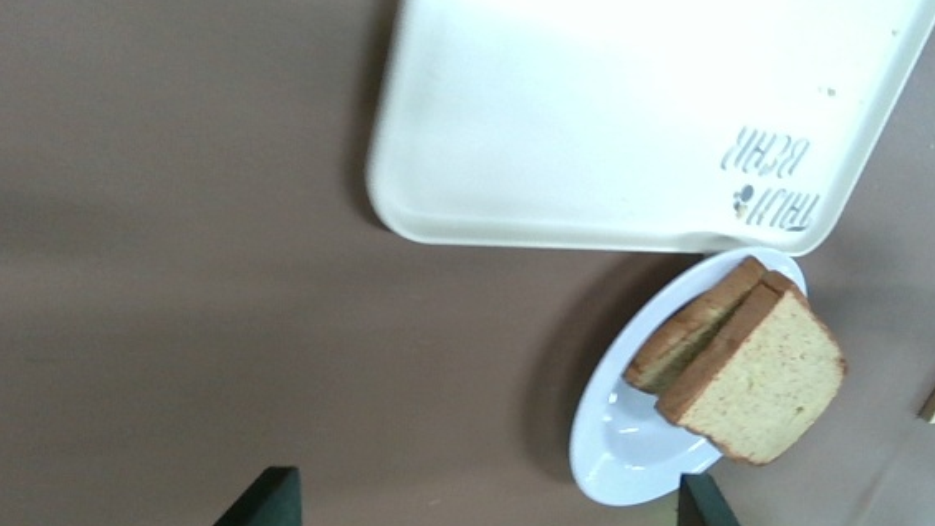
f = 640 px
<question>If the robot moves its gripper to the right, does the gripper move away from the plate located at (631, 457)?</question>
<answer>No.</answer>
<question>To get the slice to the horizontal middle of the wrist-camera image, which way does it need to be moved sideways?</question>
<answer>left</answer>
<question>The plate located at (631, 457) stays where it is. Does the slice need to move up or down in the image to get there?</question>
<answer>down</answer>
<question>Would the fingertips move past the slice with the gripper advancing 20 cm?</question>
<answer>No.</answer>
